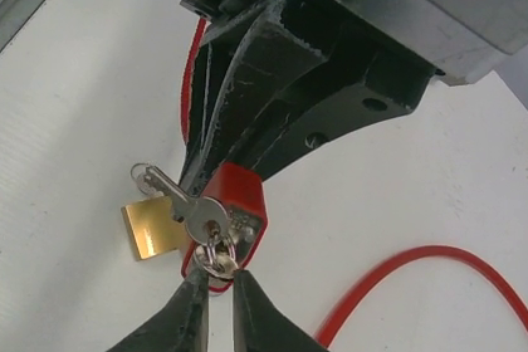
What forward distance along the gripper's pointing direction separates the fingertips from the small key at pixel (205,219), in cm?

1.5 centimeters

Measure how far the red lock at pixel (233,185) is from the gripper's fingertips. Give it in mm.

33 millimeters

